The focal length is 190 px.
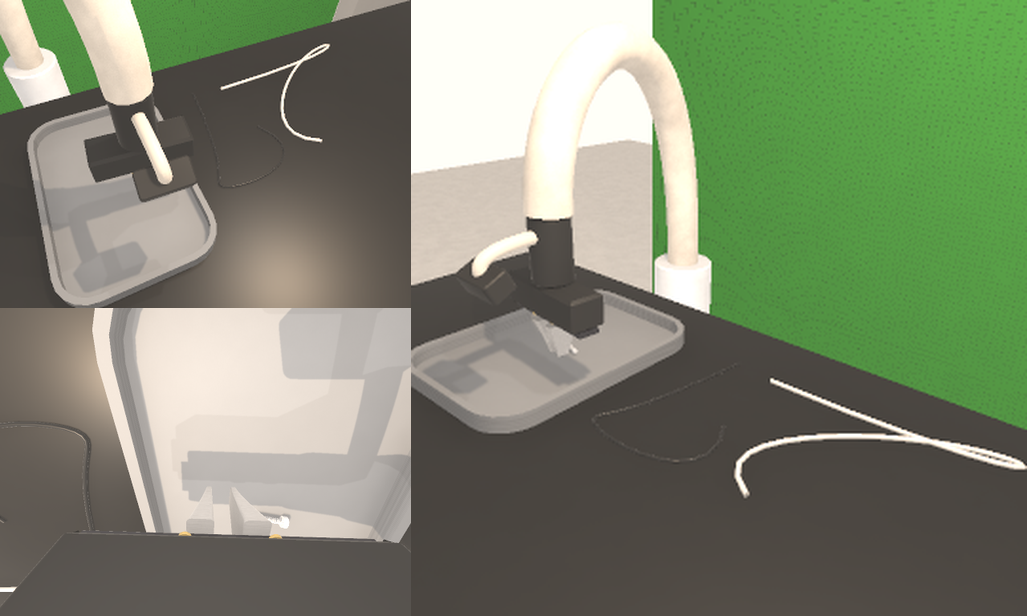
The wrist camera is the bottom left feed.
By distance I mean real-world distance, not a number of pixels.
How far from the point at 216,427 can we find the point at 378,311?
10.1cm

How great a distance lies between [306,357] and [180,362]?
0.071 meters

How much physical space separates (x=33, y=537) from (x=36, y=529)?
0.044ft

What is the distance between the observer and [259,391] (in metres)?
0.113

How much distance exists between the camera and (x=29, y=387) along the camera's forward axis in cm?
11.8

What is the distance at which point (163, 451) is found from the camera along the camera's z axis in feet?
0.437

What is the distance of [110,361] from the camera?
0.306 ft

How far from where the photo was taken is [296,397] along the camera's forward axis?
0.114 metres

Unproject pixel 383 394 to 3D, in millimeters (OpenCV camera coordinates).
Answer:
(107, -40, 112)

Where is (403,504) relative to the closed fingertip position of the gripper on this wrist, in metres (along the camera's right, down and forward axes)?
(0.133, 0.010, 0.015)

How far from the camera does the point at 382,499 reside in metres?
0.147

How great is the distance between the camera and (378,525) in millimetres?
155

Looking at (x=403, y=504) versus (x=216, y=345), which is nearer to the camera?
(x=216, y=345)

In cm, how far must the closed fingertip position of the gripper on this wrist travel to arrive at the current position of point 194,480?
3.2

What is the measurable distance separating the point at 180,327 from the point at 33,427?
0.122 meters

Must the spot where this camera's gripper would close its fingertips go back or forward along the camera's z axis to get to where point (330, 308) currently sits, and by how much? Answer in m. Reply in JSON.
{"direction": "back", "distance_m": 0.025}

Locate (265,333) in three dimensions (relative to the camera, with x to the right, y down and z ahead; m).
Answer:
(0.032, -0.069, 0.100)

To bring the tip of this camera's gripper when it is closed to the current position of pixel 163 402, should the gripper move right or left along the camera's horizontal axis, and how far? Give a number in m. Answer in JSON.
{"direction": "left", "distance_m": 0.036}

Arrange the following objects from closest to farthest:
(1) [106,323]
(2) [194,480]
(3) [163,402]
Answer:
1. (1) [106,323]
2. (3) [163,402]
3. (2) [194,480]

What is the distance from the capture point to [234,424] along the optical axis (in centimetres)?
12.3

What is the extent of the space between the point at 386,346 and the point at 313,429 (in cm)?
5.4

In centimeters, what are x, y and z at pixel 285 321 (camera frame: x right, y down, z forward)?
(4.2, -7.3, 9.7)

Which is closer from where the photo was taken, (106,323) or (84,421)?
(106,323)

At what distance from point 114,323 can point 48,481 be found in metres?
0.134

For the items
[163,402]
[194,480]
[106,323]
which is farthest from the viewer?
[194,480]

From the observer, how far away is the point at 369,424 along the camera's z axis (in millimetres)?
121
